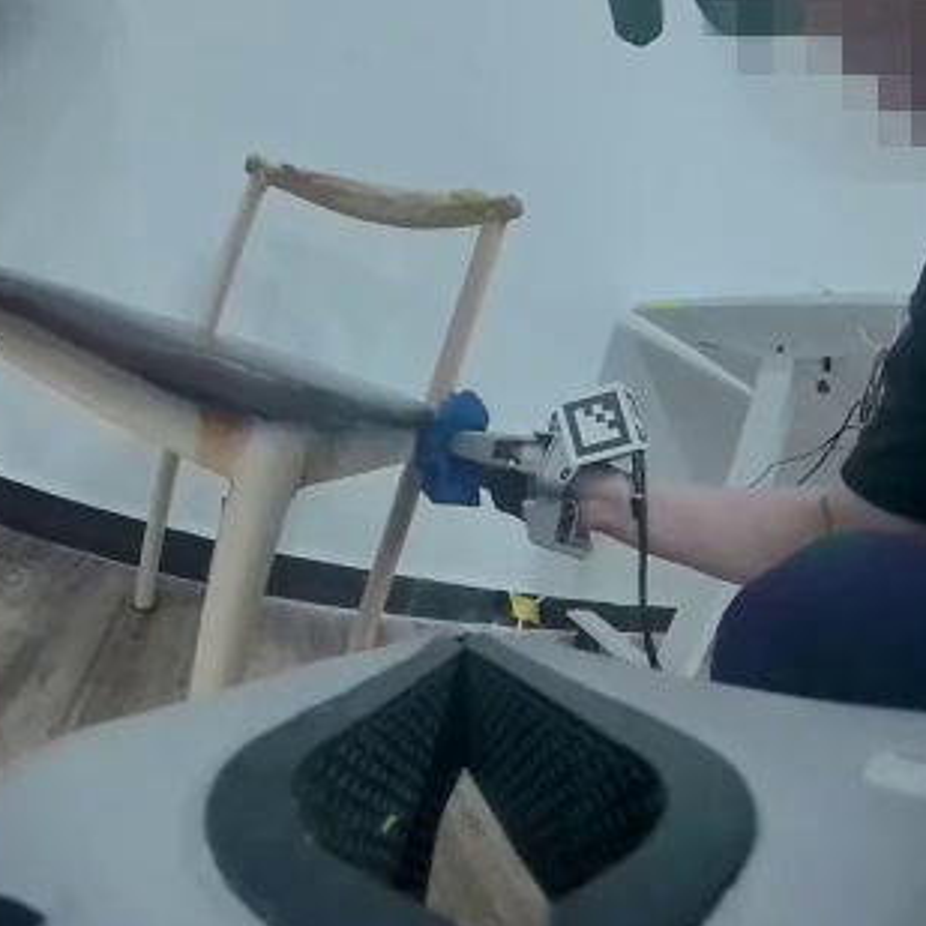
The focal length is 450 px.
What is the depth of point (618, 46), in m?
0.86
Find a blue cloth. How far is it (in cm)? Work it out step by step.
Pixel: (451, 477)
Endpoints: (445, 501), (455, 396)
Size in the image = sqrt((455 - 445)**2 + (501 - 396)**2) = 105 px
True size ~ 10.8 cm
Distance from the camera = focal length * true size / size in the image = 450 * 10.8 / 105 = 46.3 cm
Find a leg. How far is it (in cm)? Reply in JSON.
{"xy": [271, 463], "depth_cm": 19.7}
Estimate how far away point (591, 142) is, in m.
0.87
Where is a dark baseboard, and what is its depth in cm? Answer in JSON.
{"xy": [337, 585], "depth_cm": 80.7}
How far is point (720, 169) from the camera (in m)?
1.01
